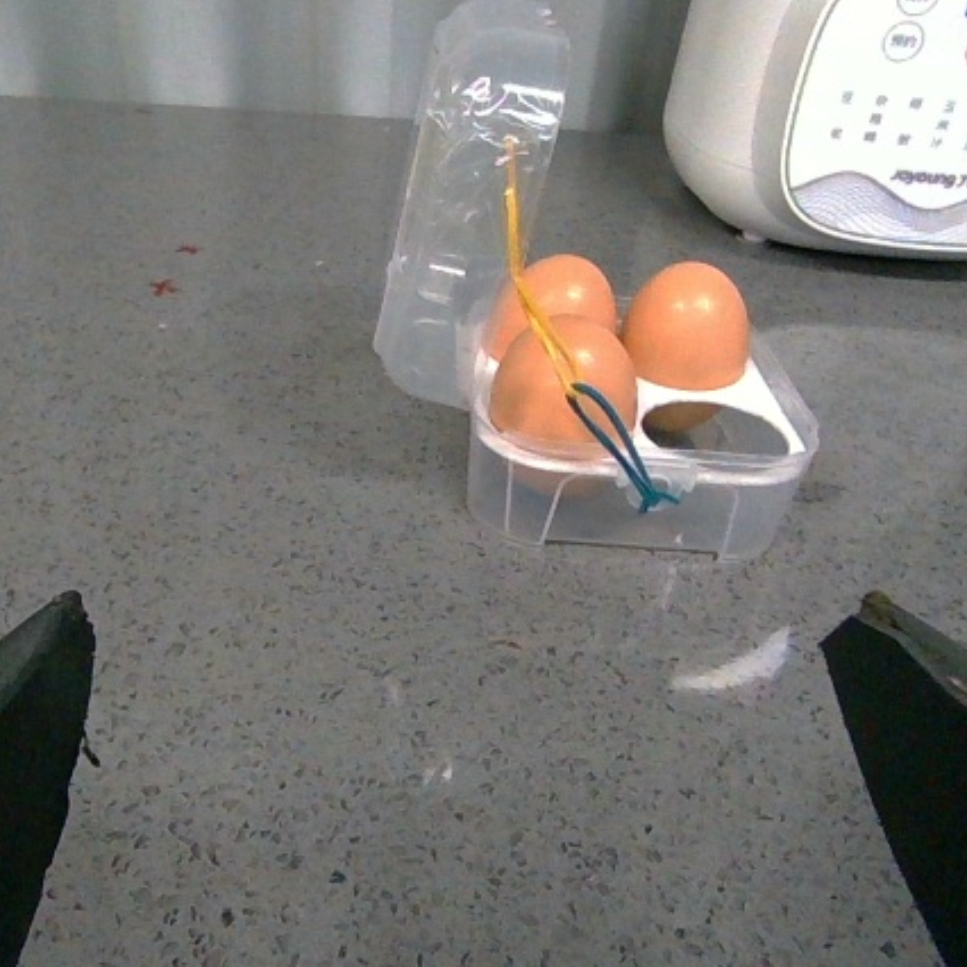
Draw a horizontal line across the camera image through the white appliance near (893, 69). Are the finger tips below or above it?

Below.

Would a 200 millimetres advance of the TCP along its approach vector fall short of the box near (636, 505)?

No.

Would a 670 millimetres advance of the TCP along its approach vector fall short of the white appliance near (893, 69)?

No.

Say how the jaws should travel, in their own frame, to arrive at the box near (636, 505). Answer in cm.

6.2 right, 7.2 down, 12.9 forward

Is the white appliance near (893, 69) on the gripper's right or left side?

right

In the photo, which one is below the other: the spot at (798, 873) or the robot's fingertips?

The spot at (798, 873).

